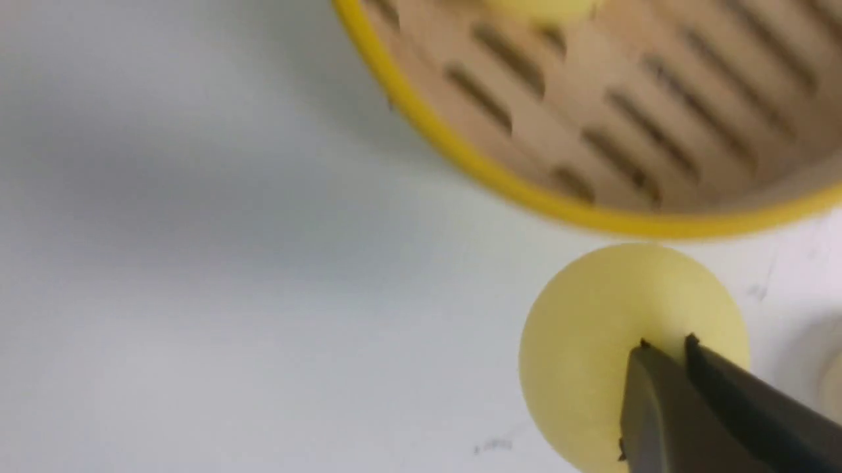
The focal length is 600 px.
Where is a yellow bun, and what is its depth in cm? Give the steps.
Pixel: (635, 293)
Endpoints: (536, 421), (709, 272)
Span in pixels = √((709 − 536)² + (421 − 272)²) = 228 px
Actual span ≈ 5.0 cm
Depth = focal length × actual span ÷ span in pixels = 600 × 5.0 ÷ 228 = 13.2 cm
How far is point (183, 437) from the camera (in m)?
0.274
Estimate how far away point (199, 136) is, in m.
0.248
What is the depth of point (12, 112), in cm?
25.5
